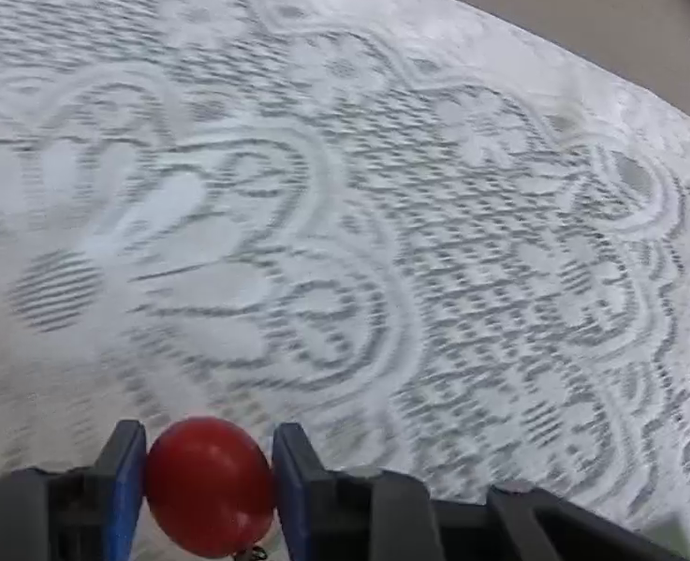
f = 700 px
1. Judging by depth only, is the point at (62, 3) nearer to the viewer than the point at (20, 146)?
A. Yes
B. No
B
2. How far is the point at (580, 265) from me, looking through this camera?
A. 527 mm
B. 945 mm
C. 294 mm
C
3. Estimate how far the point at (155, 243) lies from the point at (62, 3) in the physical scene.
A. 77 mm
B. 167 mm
B
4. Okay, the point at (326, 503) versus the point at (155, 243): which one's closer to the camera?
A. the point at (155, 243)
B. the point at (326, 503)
B
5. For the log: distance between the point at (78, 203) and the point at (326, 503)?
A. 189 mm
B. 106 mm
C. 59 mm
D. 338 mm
A
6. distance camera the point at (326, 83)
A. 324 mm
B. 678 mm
A
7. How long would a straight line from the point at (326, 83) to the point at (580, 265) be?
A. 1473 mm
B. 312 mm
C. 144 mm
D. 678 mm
C
